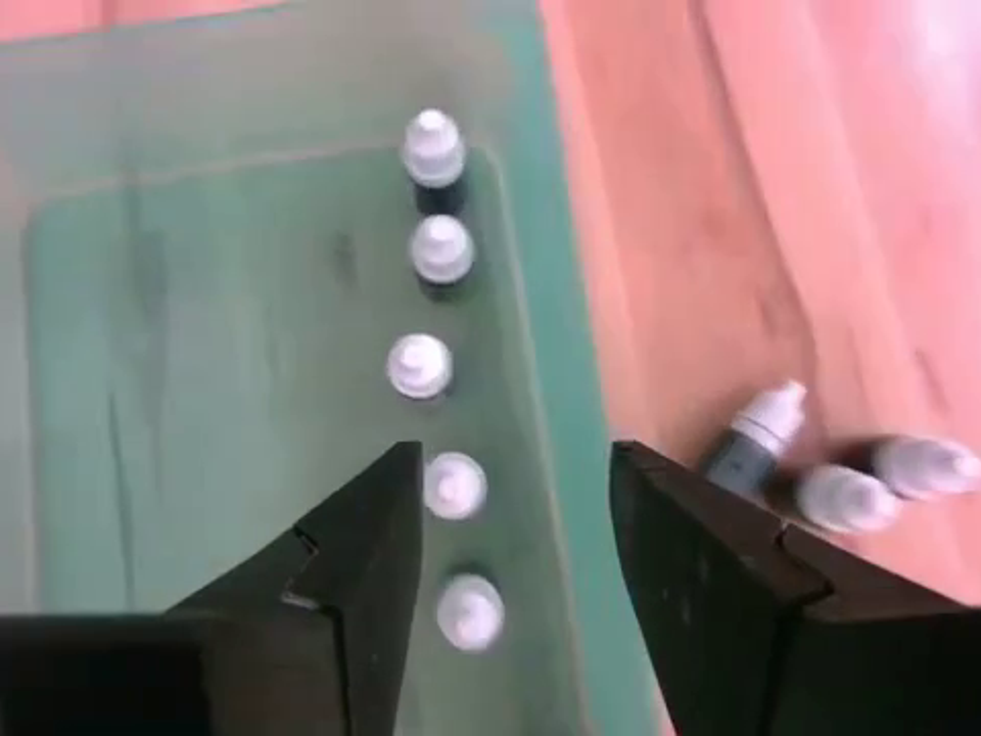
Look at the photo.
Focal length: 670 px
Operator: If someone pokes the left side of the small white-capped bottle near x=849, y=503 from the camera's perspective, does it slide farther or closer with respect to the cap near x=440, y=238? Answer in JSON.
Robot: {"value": "farther"}
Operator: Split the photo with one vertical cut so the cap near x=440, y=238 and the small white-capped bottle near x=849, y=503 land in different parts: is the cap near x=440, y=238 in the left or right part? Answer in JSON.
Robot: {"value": "left"}
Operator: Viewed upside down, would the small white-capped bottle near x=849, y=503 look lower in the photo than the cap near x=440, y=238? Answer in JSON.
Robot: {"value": "no"}
